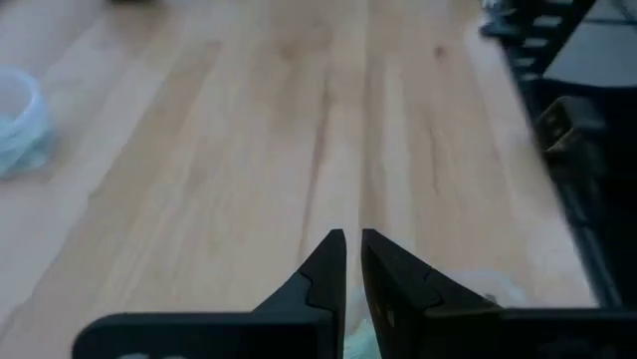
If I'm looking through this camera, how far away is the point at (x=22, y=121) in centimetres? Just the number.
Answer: 26.9
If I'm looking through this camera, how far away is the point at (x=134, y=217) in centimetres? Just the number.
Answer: 27.0
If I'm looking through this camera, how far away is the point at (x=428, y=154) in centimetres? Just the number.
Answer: 32.5
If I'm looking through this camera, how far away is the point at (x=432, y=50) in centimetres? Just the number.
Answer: 43.1
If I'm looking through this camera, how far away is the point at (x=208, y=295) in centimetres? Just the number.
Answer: 23.8
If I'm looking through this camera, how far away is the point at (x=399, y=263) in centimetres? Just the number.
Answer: 7.8
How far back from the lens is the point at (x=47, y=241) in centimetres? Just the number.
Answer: 25.5
